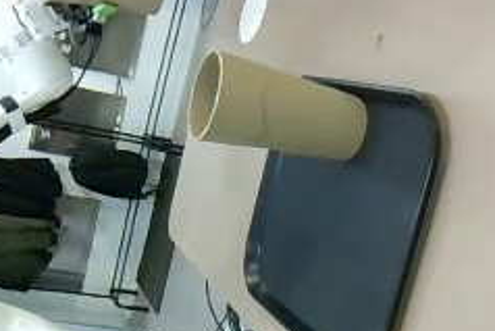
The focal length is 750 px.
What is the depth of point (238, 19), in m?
1.144
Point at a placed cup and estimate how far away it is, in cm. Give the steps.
Pixel: (254, 105)
Edge pixels: (191, 92), (368, 122)
Apparent size = √((368 − 191)² + (122 − 92)²) = 180 px
True size ≈ 17.4 cm
Distance from the camera = focal length × true size ÷ apparent size = 750 × 17.4 ÷ 180 = 72.5 cm
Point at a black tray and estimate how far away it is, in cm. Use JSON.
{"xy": [337, 225], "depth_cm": 74.5}
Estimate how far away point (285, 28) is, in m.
0.952
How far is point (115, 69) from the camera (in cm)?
438.1
